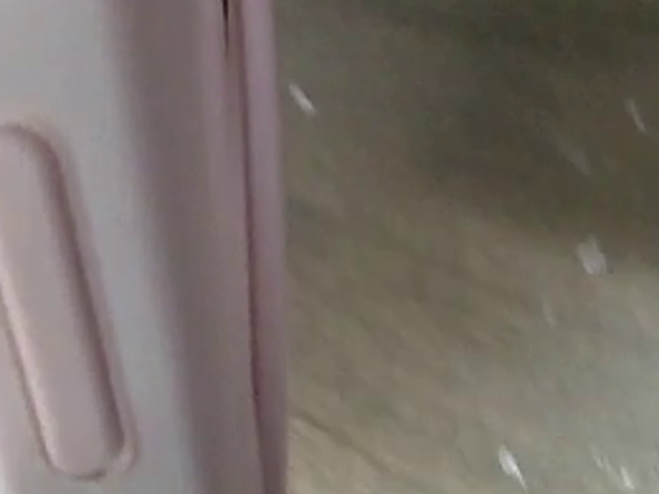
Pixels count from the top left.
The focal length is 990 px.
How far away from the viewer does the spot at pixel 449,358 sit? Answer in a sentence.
The depth of the spot at pixel 449,358 is 20.2 cm.

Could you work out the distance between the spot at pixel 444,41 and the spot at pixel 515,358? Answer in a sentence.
Measured point to point, the spot at pixel 444,41 and the spot at pixel 515,358 are 6.2 cm apart.

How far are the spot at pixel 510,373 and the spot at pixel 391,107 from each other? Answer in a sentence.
From the spot at pixel 510,373 to the spot at pixel 391,107 it is 5.7 cm.

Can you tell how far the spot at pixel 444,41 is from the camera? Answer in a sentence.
In this image, the depth of the spot at pixel 444,41 is roughly 18.7 cm.

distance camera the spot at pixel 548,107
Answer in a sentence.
From the look of it, the spot at pixel 548,107 is 17.8 cm from the camera.

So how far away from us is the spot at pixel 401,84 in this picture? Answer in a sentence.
Measured from the camera, the spot at pixel 401,84 is 19.5 cm away.

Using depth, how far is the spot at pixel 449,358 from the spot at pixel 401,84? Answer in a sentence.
The distance from the spot at pixel 449,358 to the spot at pixel 401,84 is 5.6 cm.

